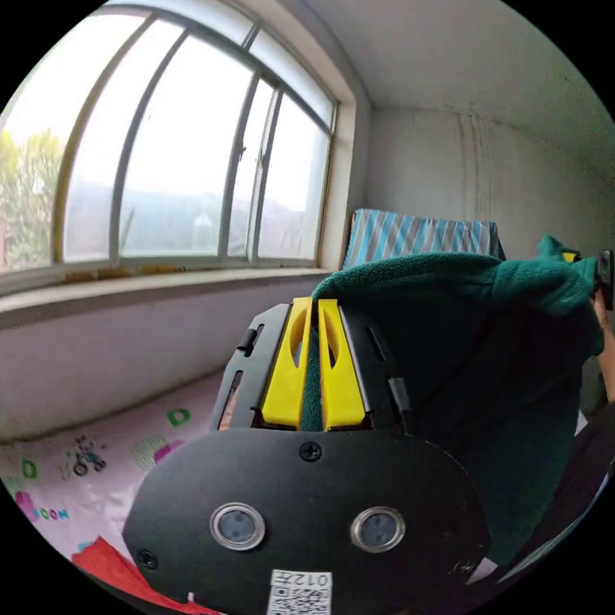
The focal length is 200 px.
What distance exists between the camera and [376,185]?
187.4cm

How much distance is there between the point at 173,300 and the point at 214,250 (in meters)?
0.46

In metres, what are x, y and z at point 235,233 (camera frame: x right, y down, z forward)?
(-0.419, -0.434, 1.085)

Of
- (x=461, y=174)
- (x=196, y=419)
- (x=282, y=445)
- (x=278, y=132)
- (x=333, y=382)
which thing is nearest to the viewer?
(x=282, y=445)

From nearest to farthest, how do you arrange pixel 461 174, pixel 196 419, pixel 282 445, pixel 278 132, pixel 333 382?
pixel 282 445 → pixel 333 382 → pixel 196 419 → pixel 278 132 → pixel 461 174

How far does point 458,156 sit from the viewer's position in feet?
4.68

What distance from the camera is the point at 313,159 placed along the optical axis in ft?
4.62

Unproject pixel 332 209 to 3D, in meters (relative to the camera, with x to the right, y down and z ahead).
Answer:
(0.235, -0.904, 1.721)

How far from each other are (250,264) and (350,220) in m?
1.09

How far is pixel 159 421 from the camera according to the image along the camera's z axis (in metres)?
0.60

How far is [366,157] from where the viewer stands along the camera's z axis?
68.33 inches

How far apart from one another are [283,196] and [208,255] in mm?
711

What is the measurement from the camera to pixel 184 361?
0.79 meters

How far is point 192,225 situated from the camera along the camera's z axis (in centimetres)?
87.6

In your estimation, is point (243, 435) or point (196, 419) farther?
point (196, 419)

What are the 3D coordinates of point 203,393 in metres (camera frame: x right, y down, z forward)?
(-0.480, 0.404, 0.813)

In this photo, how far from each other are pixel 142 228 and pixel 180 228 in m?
0.20

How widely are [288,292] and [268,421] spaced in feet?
4.12

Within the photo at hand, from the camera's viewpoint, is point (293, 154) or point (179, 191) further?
point (293, 154)

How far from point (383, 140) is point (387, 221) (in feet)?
3.76

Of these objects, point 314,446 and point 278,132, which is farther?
point 278,132

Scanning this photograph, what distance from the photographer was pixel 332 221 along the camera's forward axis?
1755 millimetres

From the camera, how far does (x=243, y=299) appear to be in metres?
0.99
